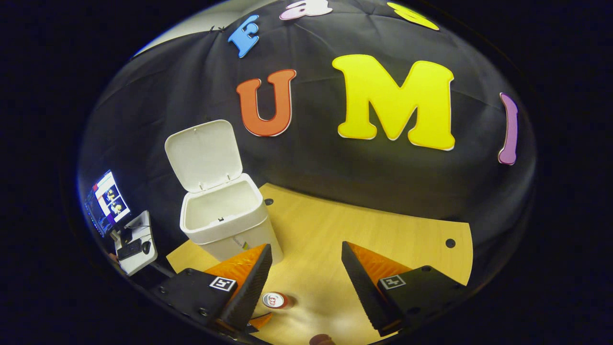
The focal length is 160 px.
[INFO] the white plastic desktop bin at [225, 225] z distance from camera: 24 centimetres
[INFO] the spot at pixel [263, 175] z distance from camera: 80 centimetres
[INFO] the spot at pixel [210, 240] z distance from camera: 23 centimetres
[INFO] the spot at pixel [329, 241] z distance from camera: 49 centimetres
[INFO] the spot at pixel [307, 132] z distance from camera: 52 centimetres
[INFO] the spot at pixel [398, 195] z distance from camera: 48 centimetres
